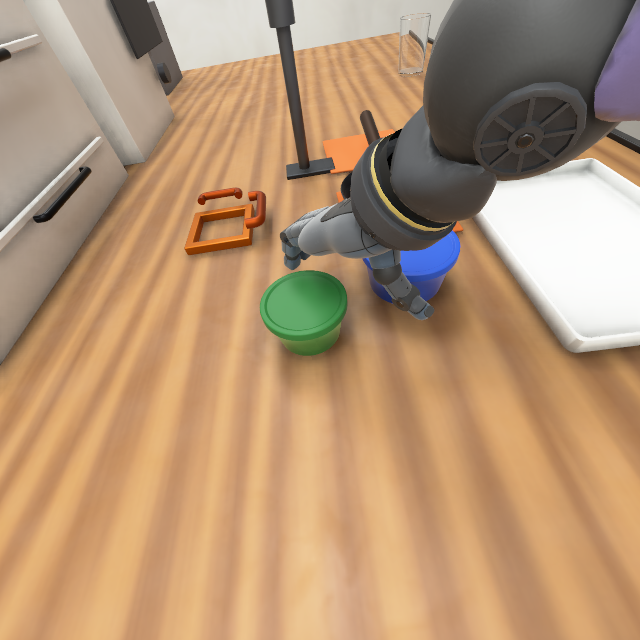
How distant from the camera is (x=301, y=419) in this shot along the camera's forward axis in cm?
26.5

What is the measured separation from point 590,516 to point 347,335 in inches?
8.73

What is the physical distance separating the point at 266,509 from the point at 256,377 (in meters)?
0.11

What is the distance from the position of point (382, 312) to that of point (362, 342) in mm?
46

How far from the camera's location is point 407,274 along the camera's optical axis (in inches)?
11.24

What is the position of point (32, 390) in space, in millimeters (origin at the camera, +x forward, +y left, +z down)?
(320, 305, 75)

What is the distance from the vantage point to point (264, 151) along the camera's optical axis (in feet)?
2.14

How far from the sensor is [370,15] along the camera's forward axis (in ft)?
7.54

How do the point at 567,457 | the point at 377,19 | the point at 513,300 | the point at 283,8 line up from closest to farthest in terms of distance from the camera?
1. the point at 567,457
2. the point at 513,300
3. the point at 283,8
4. the point at 377,19

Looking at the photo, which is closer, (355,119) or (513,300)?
(513,300)

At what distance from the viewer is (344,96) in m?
0.83

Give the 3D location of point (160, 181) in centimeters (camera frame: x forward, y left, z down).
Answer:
(61.8, 32.7, -28.4)

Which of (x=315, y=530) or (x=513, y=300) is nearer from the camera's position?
(x=315, y=530)

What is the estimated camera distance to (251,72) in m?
1.15

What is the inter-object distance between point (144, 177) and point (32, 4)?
27.9 centimetres

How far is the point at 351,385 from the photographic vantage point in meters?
0.28

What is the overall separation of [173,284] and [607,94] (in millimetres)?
423

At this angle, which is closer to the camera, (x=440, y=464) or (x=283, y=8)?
(x=440, y=464)

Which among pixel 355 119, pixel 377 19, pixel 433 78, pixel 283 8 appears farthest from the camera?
pixel 377 19

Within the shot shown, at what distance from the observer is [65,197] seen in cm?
41.5

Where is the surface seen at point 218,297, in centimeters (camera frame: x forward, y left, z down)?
(37.7, 12.7, -2.8)

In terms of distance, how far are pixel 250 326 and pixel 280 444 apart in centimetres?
13.8

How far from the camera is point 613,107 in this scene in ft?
0.28
